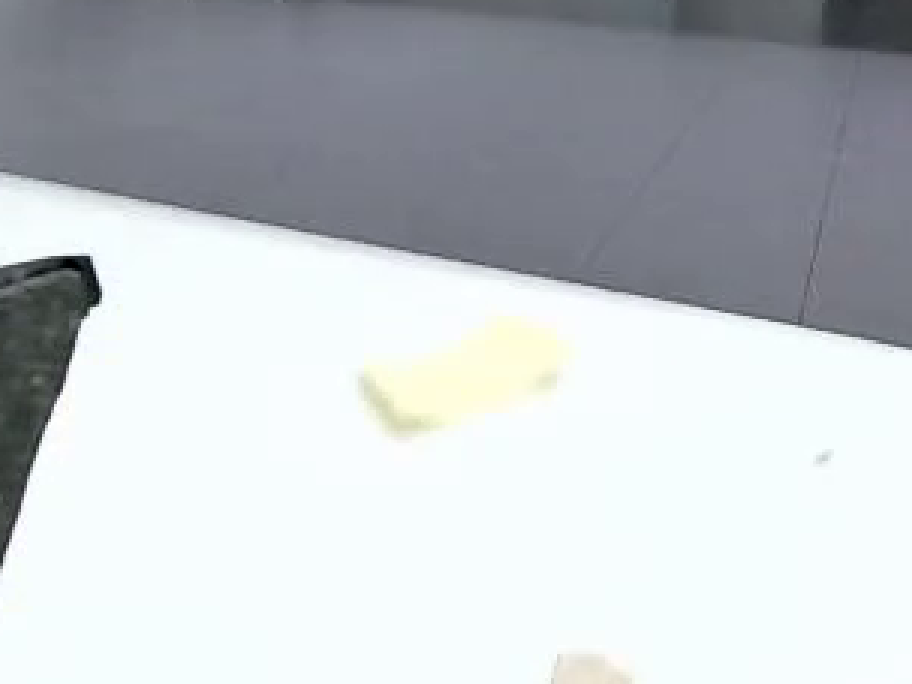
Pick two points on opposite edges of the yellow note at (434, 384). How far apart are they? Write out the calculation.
True size ≈ 10.8 cm
Endpoints: (365, 407), (563, 343)
Apparent size = √((563 - 365)² + (407 - 343)²) = 208 px
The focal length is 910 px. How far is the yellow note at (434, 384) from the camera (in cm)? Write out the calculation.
Distance = focal length · true size / apparent size = 910 · 10.8 / 208 = 47.2 cm
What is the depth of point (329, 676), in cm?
28.5
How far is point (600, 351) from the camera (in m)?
0.479
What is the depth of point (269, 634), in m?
0.301
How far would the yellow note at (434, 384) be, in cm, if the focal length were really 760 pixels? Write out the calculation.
Distance = focal length · true size / apparent size = 760 · 10.8 / 208 = 39.5 cm
